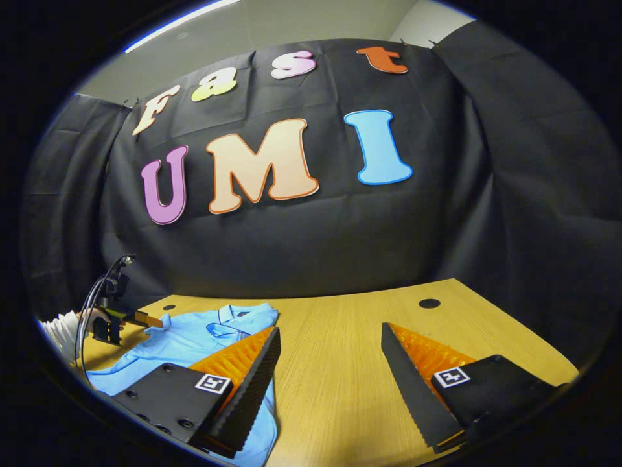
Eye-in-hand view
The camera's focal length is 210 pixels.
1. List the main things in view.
A light blue shirt, a wooden table, a black curtain with colourful letters, two gripper fingers and another gripper on the left are in view.
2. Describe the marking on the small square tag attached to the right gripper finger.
black and white fiducial pattern
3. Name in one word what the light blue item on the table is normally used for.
Wearing
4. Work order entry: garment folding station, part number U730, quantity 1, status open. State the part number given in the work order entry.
The part number is U730.
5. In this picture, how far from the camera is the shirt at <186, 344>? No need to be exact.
37 cm
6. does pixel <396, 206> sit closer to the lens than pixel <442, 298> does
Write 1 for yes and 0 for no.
0
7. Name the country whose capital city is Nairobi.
Nairobi is the capital of Kenya.
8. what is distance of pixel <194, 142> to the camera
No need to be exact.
62 cm
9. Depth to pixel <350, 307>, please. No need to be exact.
50 cm
